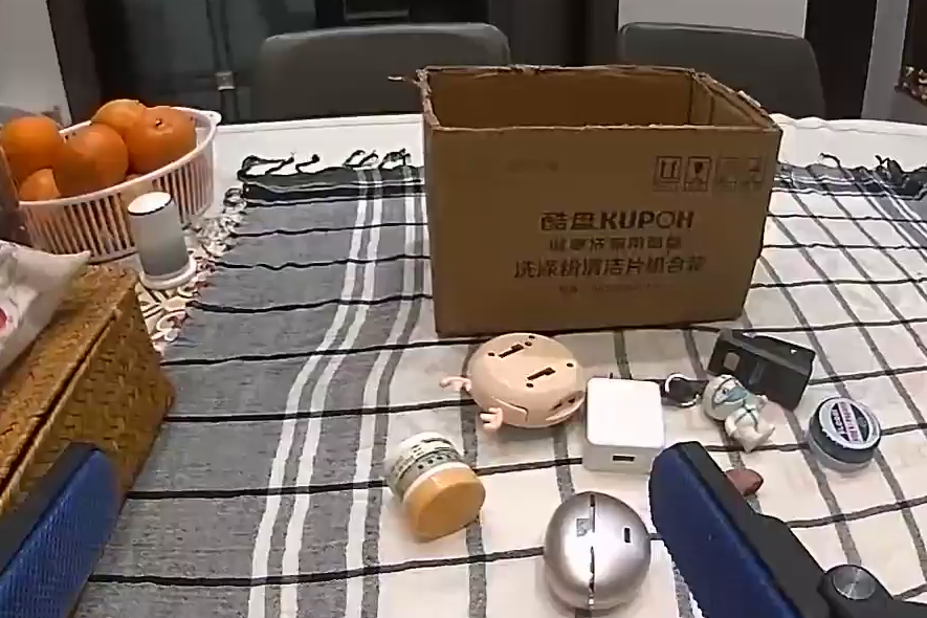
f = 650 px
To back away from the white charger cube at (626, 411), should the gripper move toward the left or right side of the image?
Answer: left
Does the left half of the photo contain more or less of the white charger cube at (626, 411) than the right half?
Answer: less
